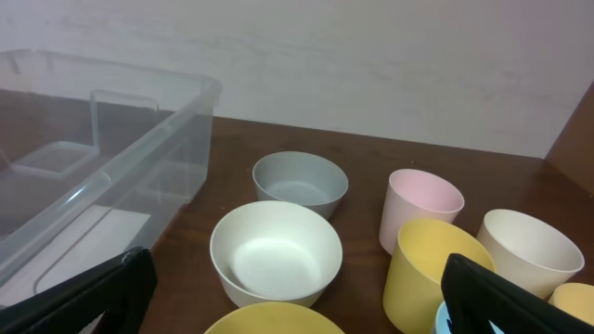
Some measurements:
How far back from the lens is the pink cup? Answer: ~348mm
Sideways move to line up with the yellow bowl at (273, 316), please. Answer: left by 16mm
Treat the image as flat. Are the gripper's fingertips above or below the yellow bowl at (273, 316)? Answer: above
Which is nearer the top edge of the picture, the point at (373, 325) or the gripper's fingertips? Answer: the gripper's fingertips
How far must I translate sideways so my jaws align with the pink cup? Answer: right by 148mm
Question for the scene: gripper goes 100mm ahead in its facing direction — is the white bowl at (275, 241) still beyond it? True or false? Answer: true
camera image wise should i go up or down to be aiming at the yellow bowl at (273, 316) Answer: down
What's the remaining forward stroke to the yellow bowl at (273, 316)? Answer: ~80mm
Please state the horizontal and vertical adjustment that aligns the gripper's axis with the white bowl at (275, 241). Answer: left by 21mm, down by 134mm
